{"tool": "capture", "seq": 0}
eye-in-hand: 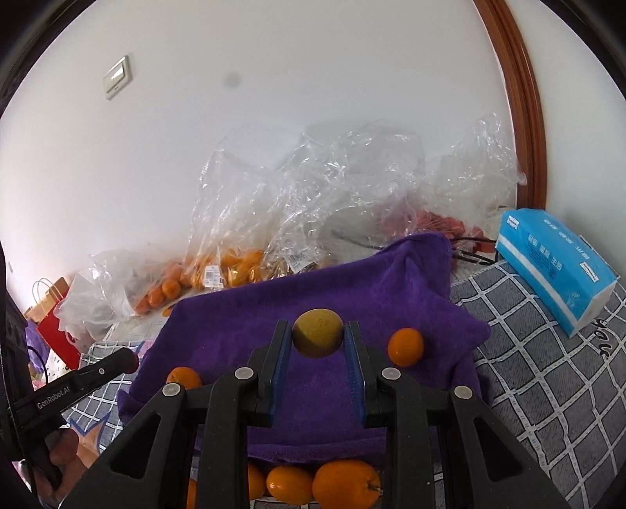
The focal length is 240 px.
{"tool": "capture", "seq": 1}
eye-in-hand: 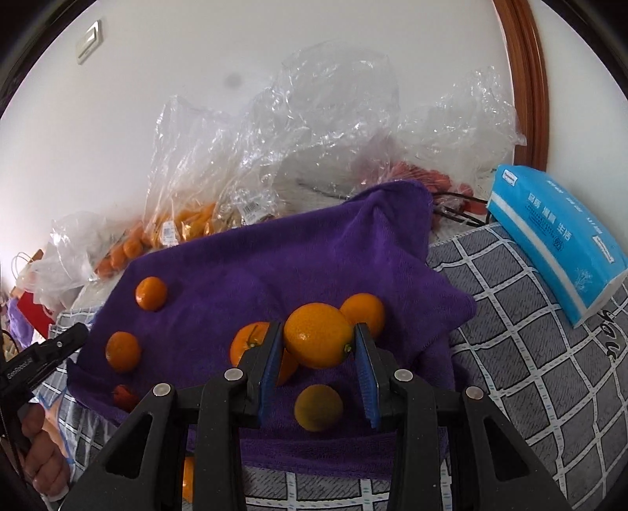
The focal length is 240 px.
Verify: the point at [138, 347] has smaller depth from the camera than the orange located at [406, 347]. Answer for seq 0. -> no
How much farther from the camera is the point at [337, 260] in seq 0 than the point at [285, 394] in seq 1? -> 17.7 centimetres
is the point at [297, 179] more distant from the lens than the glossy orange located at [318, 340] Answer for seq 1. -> yes
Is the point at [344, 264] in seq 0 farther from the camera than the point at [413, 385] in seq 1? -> yes
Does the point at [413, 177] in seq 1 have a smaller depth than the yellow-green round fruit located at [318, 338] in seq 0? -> no
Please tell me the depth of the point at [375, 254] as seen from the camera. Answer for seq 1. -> ~19.3 centimetres
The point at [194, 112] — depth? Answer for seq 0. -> ~33.2 centimetres
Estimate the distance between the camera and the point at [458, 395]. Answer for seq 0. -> ~6.2 centimetres
